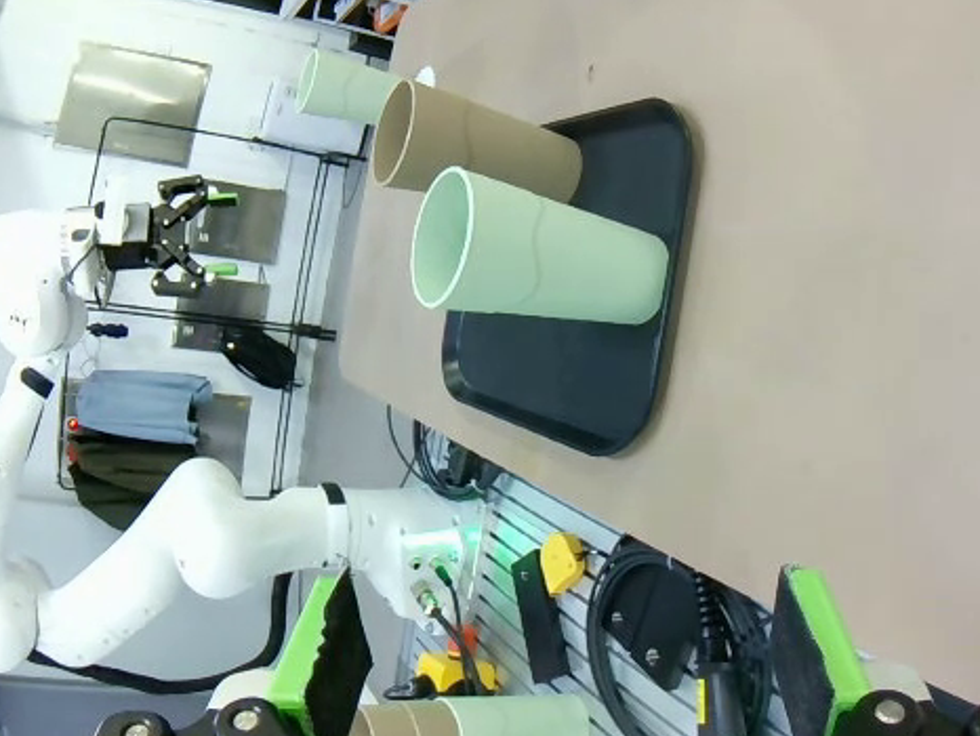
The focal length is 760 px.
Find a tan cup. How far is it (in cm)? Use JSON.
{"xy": [430, 129], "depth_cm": 53.1}
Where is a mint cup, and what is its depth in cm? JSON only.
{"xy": [499, 249], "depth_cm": 42.9}
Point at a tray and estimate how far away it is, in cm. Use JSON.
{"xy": [575, 381], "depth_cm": 60.0}
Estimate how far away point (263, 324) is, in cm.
407.0
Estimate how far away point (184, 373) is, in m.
3.883
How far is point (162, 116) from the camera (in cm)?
356.8
